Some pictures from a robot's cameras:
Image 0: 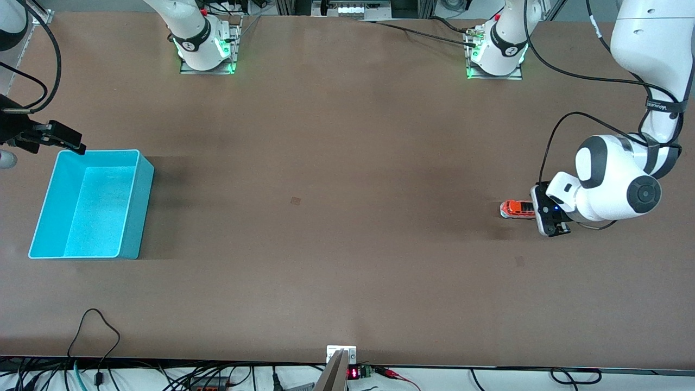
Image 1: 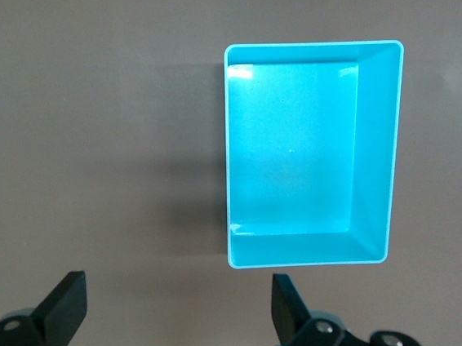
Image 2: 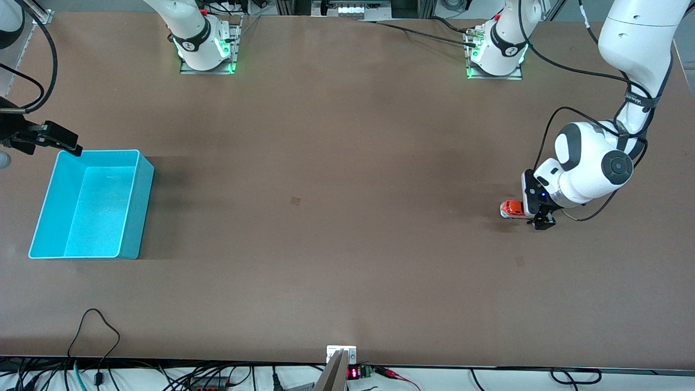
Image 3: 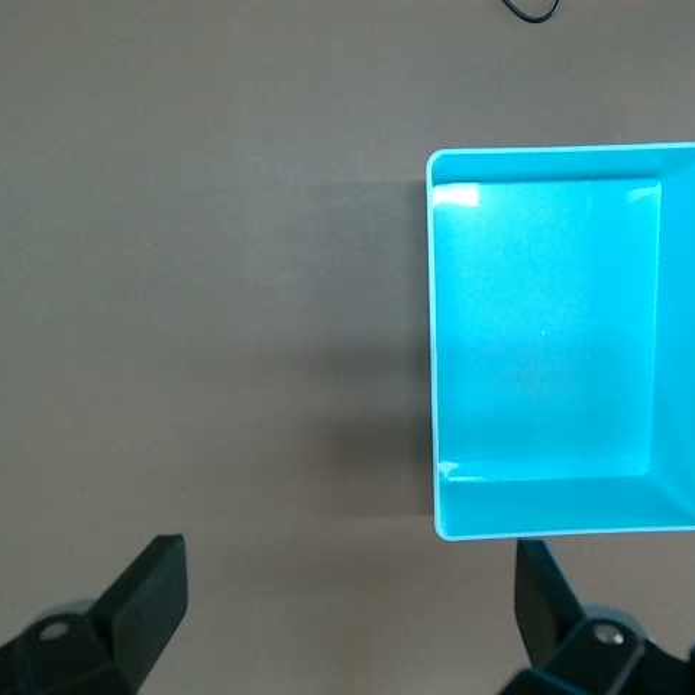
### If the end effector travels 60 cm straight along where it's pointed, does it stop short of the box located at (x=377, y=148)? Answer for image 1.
No.

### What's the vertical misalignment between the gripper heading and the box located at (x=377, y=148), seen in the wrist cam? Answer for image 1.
5.0 cm up.

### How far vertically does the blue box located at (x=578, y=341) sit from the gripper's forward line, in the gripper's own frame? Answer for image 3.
2.3 cm up.

